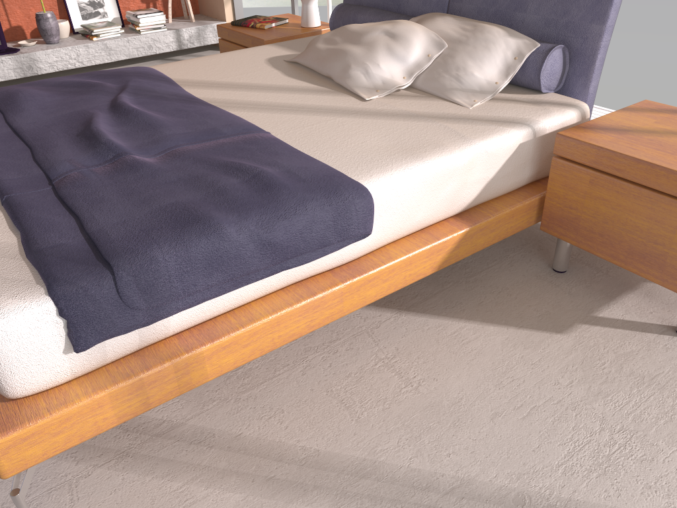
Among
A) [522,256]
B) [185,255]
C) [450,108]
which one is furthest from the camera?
[522,256]

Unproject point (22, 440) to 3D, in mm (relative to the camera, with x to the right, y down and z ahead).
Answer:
(-713, 420, 1325)

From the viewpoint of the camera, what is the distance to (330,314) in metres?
1.77

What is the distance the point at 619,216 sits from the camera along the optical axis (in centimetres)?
194

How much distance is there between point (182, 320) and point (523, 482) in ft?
3.19

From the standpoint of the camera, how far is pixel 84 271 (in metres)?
1.36

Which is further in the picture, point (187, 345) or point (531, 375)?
point (531, 375)

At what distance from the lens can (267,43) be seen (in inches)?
136

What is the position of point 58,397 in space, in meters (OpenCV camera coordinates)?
(-0.66, 0.34, 1.39)

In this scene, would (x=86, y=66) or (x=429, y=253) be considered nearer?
(x=429, y=253)

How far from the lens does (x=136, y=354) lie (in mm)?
1508

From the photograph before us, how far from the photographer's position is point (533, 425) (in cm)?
166

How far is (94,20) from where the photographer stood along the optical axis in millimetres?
5260

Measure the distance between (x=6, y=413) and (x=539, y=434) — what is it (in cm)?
136

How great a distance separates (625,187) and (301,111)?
1.19 m

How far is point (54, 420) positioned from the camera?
1.35 metres

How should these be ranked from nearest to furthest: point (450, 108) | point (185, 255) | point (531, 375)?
point (185, 255)
point (531, 375)
point (450, 108)

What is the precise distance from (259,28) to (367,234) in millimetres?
2444

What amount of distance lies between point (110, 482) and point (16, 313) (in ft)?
1.81

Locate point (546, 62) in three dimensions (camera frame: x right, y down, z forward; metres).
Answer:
(0.82, -0.75, 2.31)

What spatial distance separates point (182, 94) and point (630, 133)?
5.77 feet

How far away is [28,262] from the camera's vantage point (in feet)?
4.65

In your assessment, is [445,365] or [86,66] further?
[86,66]
